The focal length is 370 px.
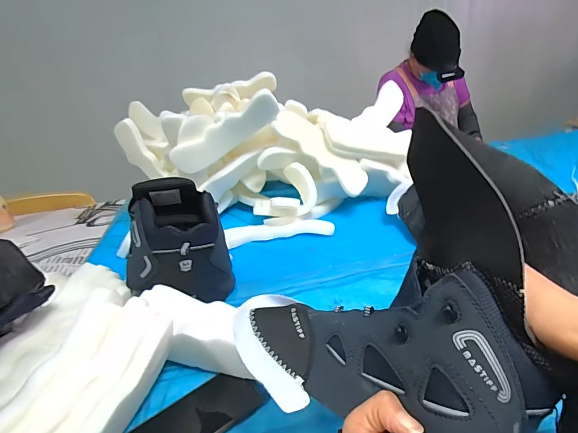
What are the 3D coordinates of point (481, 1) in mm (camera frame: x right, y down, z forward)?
(1199, -1340, 2254)

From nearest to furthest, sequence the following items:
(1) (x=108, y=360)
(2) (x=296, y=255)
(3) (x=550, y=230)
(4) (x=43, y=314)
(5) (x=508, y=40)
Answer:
(3) (x=550, y=230) → (1) (x=108, y=360) → (4) (x=43, y=314) → (2) (x=296, y=255) → (5) (x=508, y=40)

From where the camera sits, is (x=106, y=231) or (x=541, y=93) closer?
(x=106, y=231)

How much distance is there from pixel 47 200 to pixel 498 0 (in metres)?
2.61

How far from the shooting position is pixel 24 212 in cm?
112.8

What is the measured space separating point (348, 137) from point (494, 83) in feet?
6.82

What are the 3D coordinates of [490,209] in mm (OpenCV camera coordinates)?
(134, -4, 242)

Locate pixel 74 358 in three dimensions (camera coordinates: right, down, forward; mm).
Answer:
(-223, 149, 405)

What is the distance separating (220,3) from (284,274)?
5.322ft

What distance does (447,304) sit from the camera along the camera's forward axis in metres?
0.25

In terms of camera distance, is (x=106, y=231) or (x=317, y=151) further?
(x=106, y=231)

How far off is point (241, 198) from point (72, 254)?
42.5cm

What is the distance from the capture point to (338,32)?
1.97 m

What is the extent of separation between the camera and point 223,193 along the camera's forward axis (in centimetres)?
99.7

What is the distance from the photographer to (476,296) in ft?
0.79

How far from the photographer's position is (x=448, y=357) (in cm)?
24.3

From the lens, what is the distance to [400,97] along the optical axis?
3.219ft

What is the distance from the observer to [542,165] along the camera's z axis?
1.18 m

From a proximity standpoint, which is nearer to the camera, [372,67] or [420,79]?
[420,79]

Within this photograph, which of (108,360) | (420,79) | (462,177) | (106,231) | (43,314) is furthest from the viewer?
(420,79)

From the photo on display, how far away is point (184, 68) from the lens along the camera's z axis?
81.54 inches

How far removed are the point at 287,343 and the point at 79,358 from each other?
229 millimetres

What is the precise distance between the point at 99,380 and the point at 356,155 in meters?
0.68
